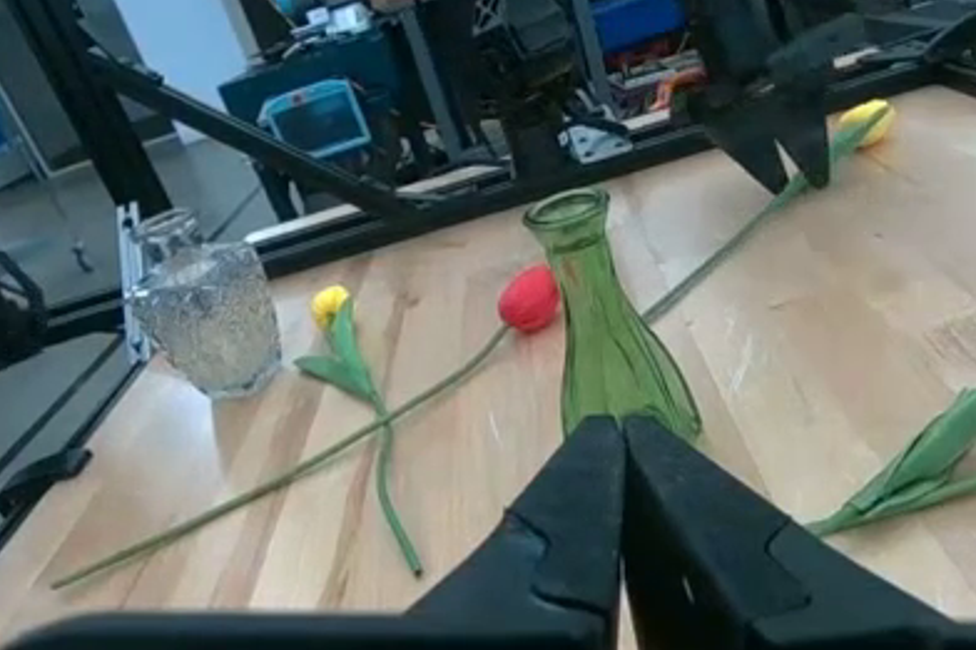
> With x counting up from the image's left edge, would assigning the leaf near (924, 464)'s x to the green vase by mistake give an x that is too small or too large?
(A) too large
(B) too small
(A) too large
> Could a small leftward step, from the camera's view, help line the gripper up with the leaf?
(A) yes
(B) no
(B) no
